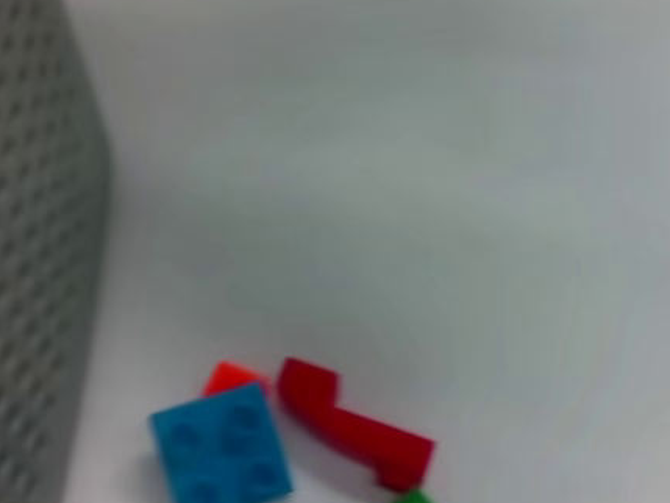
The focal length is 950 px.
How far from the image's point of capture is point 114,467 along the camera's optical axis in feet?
0.86

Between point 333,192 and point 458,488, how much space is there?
0.332ft

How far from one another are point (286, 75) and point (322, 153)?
3.5 centimetres

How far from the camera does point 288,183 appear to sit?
12.08 inches

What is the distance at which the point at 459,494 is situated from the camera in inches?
10.12

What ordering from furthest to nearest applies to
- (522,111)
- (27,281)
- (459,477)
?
(522,111) → (459,477) → (27,281)

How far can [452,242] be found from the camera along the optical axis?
29.5 centimetres

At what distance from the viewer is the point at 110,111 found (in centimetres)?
32.2

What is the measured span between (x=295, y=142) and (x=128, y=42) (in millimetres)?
74

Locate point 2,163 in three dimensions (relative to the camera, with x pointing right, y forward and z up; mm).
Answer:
(-70, 204, 19)

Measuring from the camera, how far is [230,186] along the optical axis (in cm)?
30.7

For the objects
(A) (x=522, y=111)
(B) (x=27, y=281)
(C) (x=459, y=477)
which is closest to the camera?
(B) (x=27, y=281)

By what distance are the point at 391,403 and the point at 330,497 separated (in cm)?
3.1

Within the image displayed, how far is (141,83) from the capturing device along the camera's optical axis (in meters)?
0.33

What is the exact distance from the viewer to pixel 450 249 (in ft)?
0.96

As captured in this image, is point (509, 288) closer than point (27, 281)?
No

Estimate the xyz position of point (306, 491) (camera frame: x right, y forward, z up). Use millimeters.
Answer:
(-8, 258, -65)

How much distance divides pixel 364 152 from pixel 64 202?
0.346 feet

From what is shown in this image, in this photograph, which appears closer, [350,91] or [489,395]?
[489,395]

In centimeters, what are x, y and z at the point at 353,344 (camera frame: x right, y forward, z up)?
(0.6, 27.9, -2.7)

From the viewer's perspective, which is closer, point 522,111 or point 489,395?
point 489,395

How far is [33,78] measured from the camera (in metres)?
0.22

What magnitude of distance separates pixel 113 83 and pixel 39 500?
0.15 meters
